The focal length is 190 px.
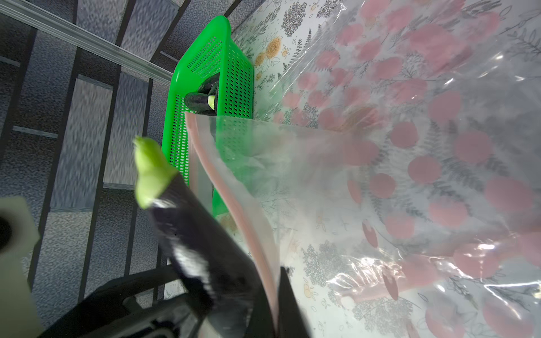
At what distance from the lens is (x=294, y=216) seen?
0.296 meters

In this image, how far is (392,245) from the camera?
0.206 metres

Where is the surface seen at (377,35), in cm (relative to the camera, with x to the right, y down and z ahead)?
(13.7, -16.6, 24.9)

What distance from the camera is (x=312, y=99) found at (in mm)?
304

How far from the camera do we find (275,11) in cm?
40.1

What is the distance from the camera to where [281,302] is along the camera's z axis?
0.071m

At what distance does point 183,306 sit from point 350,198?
0.691 ft

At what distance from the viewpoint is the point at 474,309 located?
160mm

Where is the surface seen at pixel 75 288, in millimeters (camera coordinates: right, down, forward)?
(-510, 282, 487)

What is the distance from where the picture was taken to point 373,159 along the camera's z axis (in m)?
0.231

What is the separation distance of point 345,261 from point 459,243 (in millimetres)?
111

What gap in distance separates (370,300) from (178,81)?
578mm

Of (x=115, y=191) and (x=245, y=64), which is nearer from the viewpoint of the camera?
(x=245, y=64)

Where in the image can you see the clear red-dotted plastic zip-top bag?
[410,175]

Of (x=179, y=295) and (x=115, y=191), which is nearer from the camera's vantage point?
(x=179, y=295)

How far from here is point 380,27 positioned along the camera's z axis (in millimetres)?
248

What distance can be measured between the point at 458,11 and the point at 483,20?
2.6 cm

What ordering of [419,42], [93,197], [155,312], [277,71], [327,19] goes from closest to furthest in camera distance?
1. [155,312]
2. [419,42]
3. [327,19]
4. [277,71]
5. [93,197]
